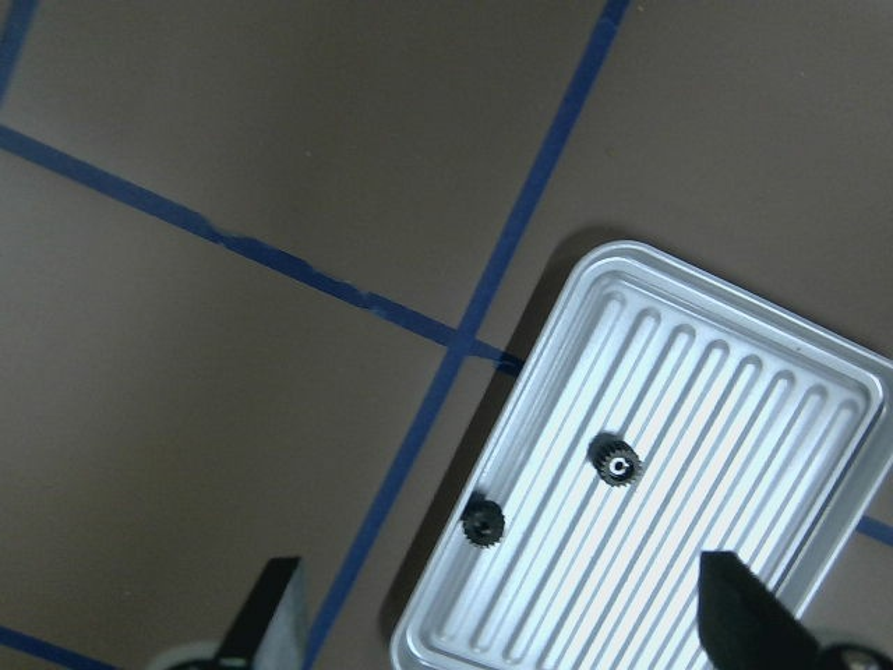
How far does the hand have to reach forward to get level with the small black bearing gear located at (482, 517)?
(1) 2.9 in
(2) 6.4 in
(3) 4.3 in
2
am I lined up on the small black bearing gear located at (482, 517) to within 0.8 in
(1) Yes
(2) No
2
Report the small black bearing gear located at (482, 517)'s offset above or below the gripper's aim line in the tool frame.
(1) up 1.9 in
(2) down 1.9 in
2
